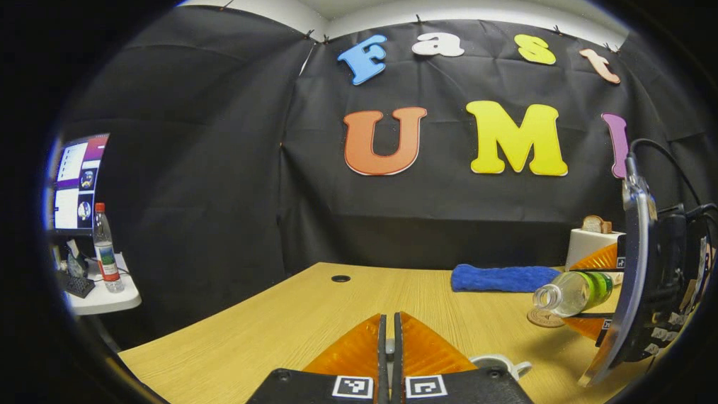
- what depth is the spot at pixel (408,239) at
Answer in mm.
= 680
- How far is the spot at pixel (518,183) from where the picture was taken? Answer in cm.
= 55
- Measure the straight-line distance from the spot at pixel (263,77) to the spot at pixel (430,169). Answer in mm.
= 825
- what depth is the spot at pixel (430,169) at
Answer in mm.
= 676
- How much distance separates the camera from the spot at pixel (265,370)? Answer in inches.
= 7
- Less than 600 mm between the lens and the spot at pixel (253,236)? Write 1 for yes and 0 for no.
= 0
